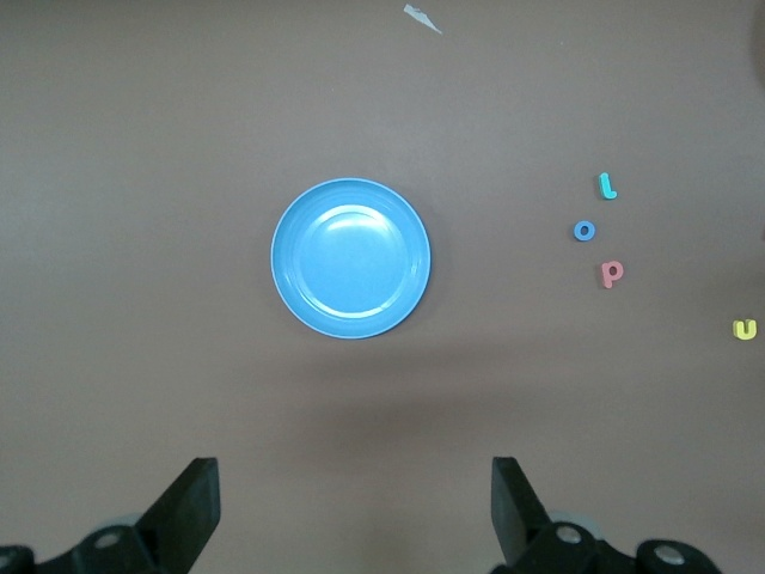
The width of the blue plate is 196 millimetres.
Looking through the camera, the blue plate is about 585 millimetres away.
